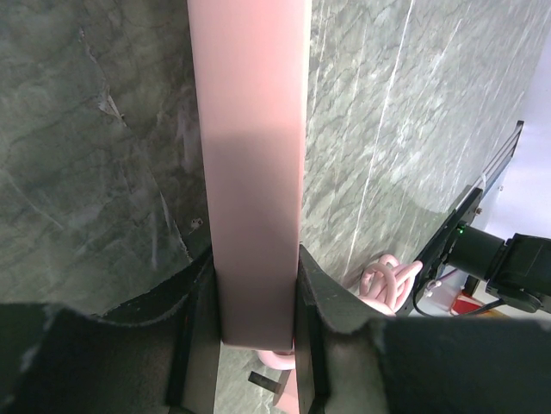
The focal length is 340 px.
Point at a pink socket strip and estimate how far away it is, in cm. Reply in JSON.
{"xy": [250, 43], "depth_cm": 7.4}
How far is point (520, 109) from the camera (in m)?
0.543
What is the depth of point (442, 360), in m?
0.031
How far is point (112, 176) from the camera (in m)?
0.105
